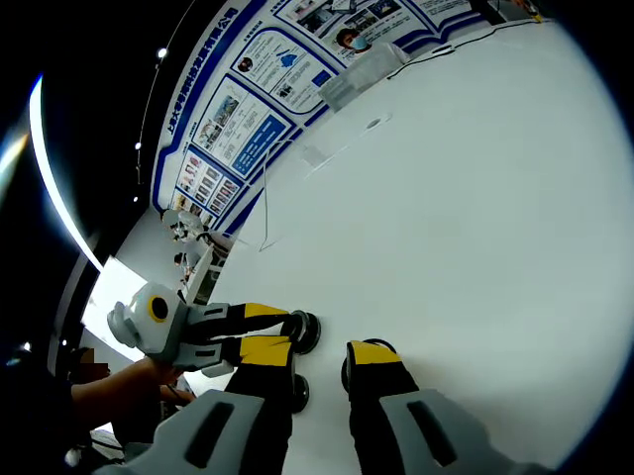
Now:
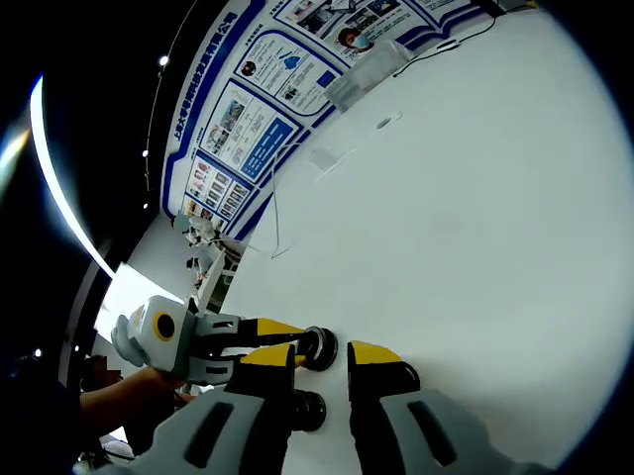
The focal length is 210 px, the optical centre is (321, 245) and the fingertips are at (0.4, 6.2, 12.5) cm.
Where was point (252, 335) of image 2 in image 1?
[239, 319]
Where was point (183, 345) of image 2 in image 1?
[175, 331]
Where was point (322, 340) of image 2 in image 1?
[306, 324]
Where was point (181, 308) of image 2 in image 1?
[174, 294]
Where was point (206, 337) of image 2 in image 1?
[197, 325]
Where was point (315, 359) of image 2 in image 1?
[298, 341]
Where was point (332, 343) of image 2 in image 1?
[315, 327]
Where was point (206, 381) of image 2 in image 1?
[195, 365]
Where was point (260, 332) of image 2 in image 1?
[247, 314]
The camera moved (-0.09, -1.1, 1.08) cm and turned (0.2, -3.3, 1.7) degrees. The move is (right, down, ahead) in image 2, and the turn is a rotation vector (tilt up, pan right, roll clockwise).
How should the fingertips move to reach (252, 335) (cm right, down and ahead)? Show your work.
Match in image 1: (239, 319)
Lens distortion: too large to triangulate
Estimated depth ~ 18.1 cm
Right of the camera ~ -6.6 cm
Down from the camera ~ 8.7 cm
Offset = (right, down, depth) - fingertips = (-6.6, 8.7, 18.1) - (0.4, 6.2, 12.5) = (-7.0, 2.5, 5.6) cm
Would the fingertips close on that exact spot? no
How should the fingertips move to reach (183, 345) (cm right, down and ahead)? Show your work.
Match in image 1: (175, 331)
Lens distortion: too large to triangulate
Estimated depth ~ 15.6 cm
Right of the camera ~ -13.4 cm
Down from the camera ~ 9.9 cm
Offset = (right, down, depth) - fingertips = (-13.4, 9.9, 15.6) - (0.4, 6.2, 12.5) = (-13.8, 3.7, 3.1) cm
Would the fingertips close on that exact spot? no
